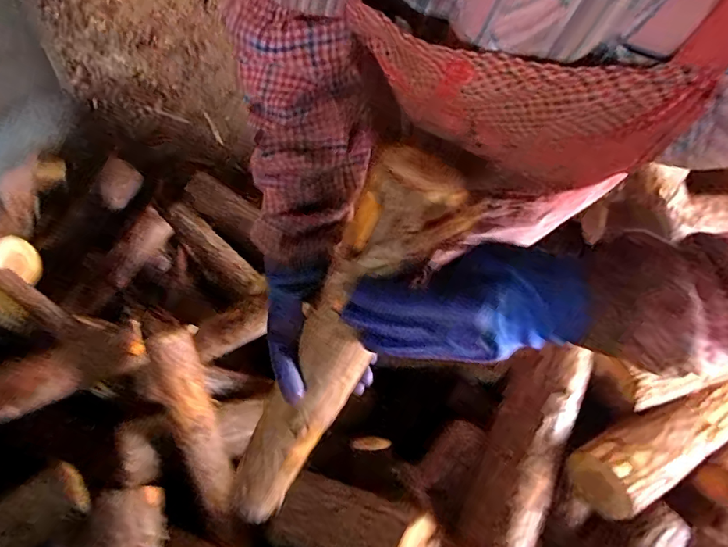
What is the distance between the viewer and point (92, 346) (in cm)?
79.2

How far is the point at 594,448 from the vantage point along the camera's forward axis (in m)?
0.848

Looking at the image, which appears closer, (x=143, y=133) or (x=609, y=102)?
(x=609, y=102)

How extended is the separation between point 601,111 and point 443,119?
9.7cm

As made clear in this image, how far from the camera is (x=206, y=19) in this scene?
1438 millimetres

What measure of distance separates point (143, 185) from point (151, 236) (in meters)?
0.273

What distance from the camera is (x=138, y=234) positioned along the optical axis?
3.509 ft

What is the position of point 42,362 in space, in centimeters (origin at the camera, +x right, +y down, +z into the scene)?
(-57.3, 16.0, 76.3)

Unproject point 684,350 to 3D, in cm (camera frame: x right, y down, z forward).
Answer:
(18.6, 4.5, 30.9)

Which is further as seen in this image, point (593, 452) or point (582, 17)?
point (593, 452)

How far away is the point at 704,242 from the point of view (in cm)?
33.8

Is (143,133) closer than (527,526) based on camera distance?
No

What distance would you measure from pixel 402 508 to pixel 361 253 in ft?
1.799

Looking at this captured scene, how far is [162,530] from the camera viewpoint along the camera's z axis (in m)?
0.668

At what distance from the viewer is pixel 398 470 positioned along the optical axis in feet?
3.068

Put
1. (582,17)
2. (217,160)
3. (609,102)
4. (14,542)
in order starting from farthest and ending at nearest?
(217,160), (14,542), (609,102), (582,17)

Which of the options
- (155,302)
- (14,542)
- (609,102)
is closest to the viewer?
(609,102)

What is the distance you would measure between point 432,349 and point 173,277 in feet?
2.952

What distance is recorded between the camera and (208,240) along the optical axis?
1.167 m

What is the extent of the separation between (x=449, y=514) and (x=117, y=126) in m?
1.294

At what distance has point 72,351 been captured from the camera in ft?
2.540

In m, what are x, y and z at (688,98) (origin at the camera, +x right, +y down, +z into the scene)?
(0.151, -0.083, 0.245)

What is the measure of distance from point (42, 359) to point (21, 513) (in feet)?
0.811
